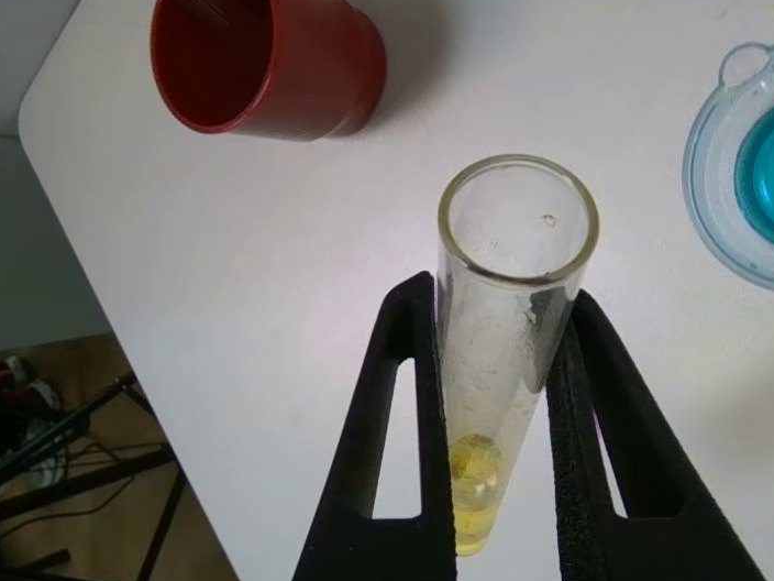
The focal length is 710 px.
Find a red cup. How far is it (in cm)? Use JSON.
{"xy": [274, 73], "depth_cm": 29.8}
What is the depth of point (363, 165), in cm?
39.1
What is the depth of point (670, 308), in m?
0.314
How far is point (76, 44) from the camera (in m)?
0.510
